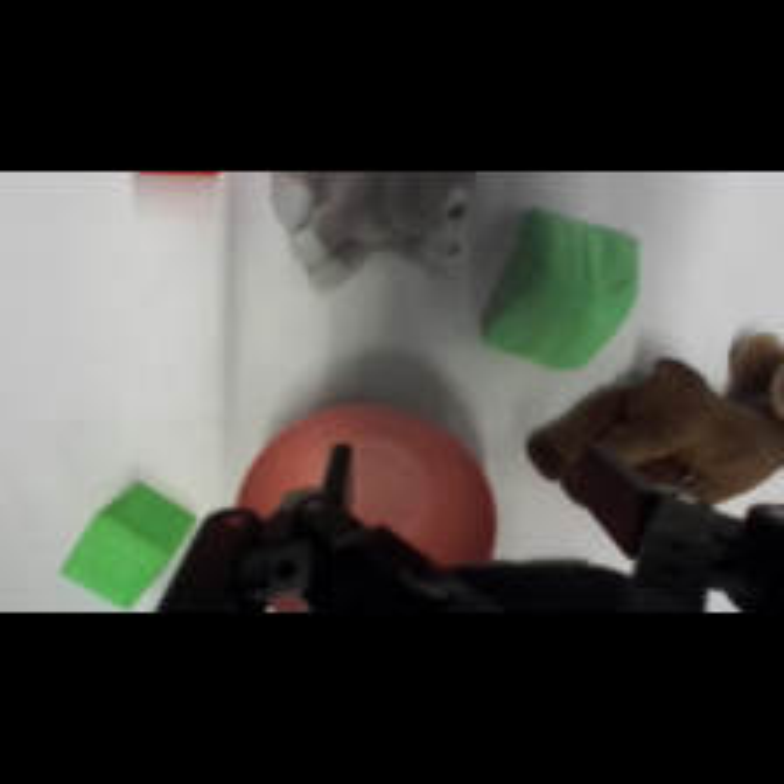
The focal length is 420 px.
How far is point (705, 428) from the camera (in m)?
0.28
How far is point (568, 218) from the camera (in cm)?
28.5
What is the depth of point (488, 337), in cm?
30.0
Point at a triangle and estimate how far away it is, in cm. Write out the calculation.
Pixel: (561, 288)
Endpoints: (540, 360), (589, 225)
Size in the image = √((589 - 540)² + (360 - 225)²) = 144 px
True size ≈ 9.2 cm
Distance from the camera = focal length · true size / size in the image = 420 · 9.2 / 144 = 26.8 cm
